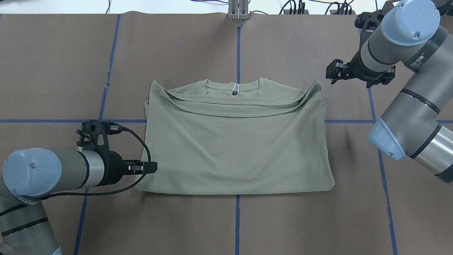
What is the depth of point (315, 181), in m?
0.814
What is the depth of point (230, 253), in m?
0.764
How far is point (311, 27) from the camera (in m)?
1.027
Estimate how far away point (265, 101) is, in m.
0.909
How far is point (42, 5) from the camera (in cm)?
118.9
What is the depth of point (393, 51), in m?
0.534
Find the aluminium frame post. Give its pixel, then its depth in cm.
(238, 9), 99.1 cm
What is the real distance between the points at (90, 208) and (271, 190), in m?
0.473
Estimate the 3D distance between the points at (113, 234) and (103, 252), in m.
0.048
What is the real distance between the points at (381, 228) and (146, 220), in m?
0.605
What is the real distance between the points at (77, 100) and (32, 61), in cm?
21.7
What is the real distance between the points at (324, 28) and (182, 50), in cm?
47.3
